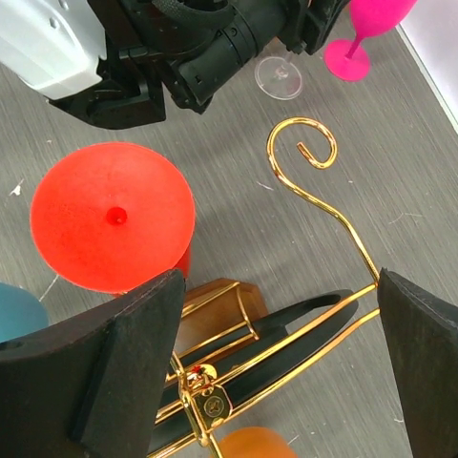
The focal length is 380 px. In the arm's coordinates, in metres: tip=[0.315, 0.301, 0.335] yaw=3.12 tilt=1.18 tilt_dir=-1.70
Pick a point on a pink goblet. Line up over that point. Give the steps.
Pink goblet: pixel (376, 18)
Where the gripper would land: (217, 322)
Gap right in the image ≈ 0.162 m
Gap up in the image ≈ 0.359 m
Image right, in the arm's axes = (cos(yaw), sin(yaw)) = (cos(3.12), sin(3.12)) = (-1.000, 0.022)
Image up, in the arm's axes = (-sin(yaw), cos(yaw)) = (-0.022, -1.000)
Move = gap right × image right + gap up × image up = 0.162 × (-1.000, 0.022) + 0.359 × (-0.022, -1.000) = (-0.170, -0.355) m
Target = tip + move = (0.315, 0.301) + (-0.170, -0.355) = (0.145, -0.054) m
Distance to move = √((-0.170)² + (-0.355)²) = 0.394 m
Already lined up (within 0.02 m)? 0.394 ≥ 0.02, so no
